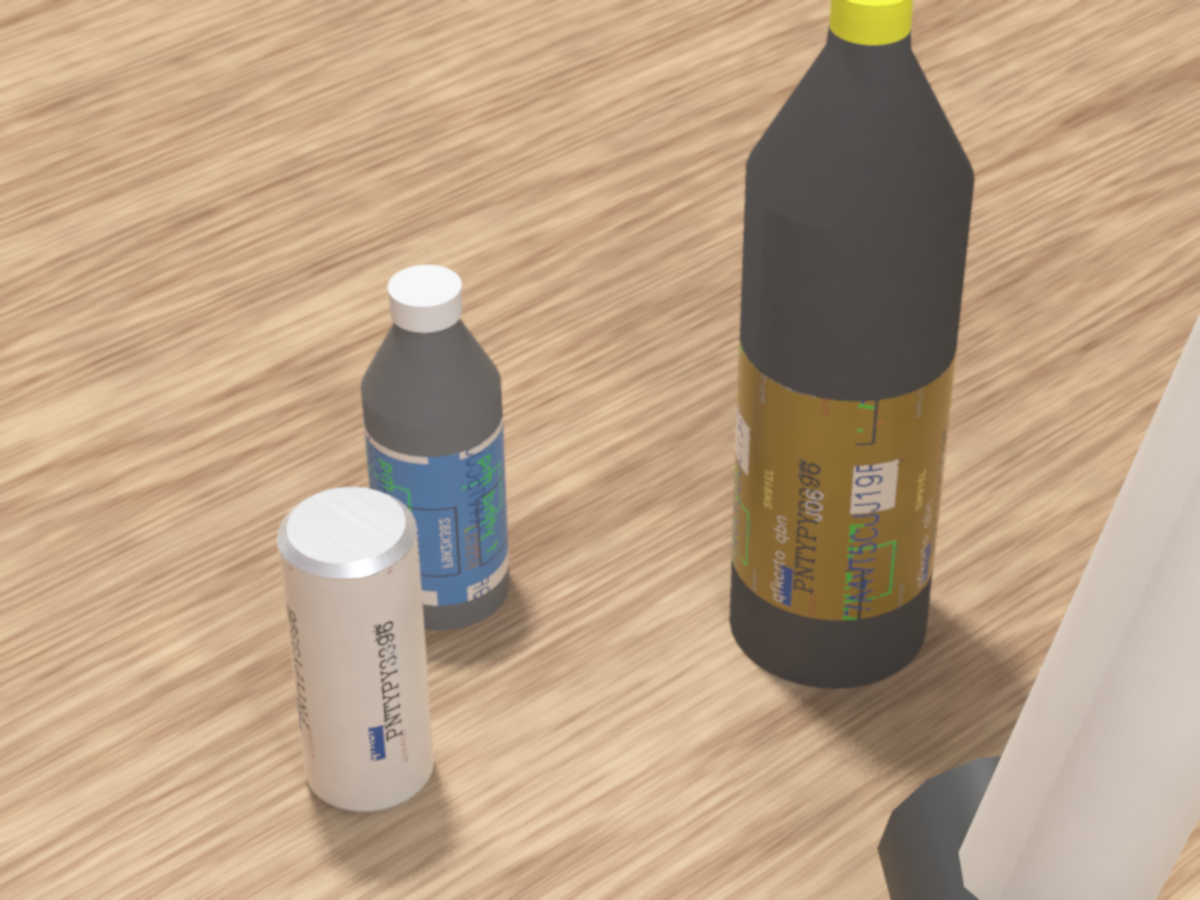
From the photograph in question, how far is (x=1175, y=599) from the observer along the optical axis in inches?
22.81

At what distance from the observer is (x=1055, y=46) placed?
4.774ft

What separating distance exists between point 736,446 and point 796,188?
0.472 feet

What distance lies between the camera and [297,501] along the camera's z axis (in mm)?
1106

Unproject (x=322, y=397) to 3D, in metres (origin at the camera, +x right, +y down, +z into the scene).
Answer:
(-0.140, -0.026, 1.171)

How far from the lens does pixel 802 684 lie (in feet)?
3.295

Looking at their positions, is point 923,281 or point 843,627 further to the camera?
point 843,627

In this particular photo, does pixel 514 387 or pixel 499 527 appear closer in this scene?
pixel 499 527

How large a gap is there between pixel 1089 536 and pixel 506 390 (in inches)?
11.77

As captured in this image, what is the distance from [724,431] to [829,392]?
0.242 m

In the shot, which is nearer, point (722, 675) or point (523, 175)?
point (722, 675)

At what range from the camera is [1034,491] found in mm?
1108

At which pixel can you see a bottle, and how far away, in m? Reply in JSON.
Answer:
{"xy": [846, 358], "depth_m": 0.895}

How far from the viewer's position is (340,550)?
87.1 cm

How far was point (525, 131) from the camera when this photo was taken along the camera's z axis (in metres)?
1.377

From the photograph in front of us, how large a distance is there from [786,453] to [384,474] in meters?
0.176

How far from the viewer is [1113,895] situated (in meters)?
0.638

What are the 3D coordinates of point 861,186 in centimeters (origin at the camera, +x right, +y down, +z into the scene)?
(9.6, -9.7, 85.7)
